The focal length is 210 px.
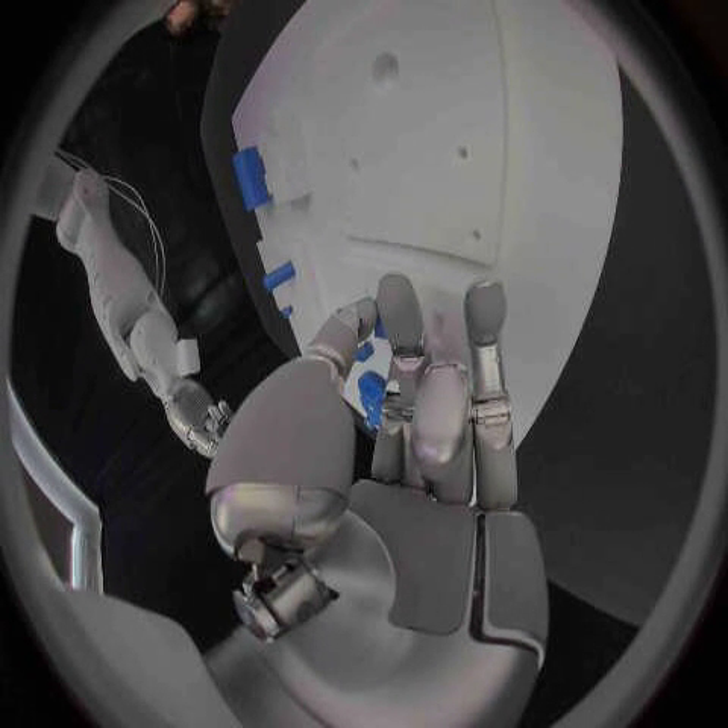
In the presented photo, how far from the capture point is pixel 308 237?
195 mm

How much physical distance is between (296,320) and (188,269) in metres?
0.595

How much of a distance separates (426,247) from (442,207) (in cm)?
2.1

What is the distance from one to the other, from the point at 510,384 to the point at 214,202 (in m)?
0.764

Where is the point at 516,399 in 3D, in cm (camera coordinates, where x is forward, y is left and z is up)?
(11.6, -9.8, -1.9)

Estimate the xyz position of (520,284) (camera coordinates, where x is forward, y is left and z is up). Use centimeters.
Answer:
(8.5, -7.7, 3.2)

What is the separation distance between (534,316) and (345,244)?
0.145 m

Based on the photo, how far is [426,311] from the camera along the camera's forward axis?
130mm

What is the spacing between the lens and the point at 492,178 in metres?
0.065

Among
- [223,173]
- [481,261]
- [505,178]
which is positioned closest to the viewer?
[505,178]

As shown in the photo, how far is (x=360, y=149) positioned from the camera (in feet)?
0.331

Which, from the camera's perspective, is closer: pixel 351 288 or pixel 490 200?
pixel 490 200

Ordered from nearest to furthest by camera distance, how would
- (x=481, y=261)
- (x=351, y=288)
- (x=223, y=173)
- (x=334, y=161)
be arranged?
1. (x=481, y=261)
2. (x=334, y=161)
3. (x=351, y=288)
4. (x=223, y=173)

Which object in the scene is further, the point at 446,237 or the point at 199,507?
the point at 199,507

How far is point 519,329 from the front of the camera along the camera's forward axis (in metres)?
0.096

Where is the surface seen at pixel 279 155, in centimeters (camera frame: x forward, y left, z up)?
(13.1, 7.5, 14.2)

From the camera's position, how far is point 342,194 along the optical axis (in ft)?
0.427

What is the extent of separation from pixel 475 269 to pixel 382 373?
0.137 metres

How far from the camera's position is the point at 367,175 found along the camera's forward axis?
0.108 metres

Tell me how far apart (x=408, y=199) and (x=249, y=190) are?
0.200 metres

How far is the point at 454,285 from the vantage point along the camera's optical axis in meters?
0.114

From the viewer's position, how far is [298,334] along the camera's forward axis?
0.375 meters

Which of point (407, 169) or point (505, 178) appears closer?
point (505, 178)
